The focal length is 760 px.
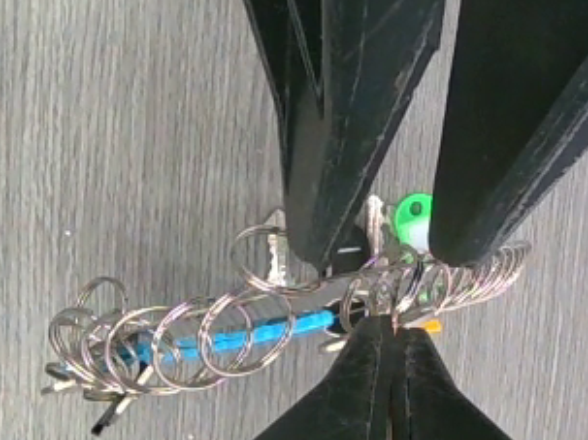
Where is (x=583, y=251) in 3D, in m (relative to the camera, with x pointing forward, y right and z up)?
(0.352, 0.140, -0.015)

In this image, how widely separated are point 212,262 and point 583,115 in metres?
0.201

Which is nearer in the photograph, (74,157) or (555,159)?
(555,159)

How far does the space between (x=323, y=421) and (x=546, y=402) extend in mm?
298

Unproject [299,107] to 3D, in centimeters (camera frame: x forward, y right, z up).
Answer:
(13.5, 0.1, 2.0)

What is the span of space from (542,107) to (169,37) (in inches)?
7.52

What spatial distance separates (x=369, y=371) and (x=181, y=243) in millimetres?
193

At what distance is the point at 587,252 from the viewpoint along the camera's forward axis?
353mm

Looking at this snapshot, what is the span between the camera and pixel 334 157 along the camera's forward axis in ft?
0.389

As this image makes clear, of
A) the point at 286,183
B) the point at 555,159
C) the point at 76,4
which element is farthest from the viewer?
the point at 76,4

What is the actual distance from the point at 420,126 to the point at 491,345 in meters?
0.108

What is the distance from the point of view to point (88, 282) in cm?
28.7

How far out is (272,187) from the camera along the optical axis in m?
0.303

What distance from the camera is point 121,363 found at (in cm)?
17.9

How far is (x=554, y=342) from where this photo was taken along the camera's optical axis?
354mm

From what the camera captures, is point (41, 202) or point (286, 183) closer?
point (286, 183)

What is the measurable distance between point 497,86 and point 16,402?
222 mm

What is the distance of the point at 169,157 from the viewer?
0.951 ft

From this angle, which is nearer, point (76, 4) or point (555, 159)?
point (555, 159)

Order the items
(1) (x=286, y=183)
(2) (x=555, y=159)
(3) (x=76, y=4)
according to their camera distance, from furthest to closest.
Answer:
(3) (x=76, y=4)
(1) (x=286, y=183)
(2) (x=555, y=159)

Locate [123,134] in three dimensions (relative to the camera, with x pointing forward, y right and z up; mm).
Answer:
(284, -60, 30)

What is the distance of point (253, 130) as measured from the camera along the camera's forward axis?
297 mm

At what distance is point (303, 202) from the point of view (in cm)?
13.5
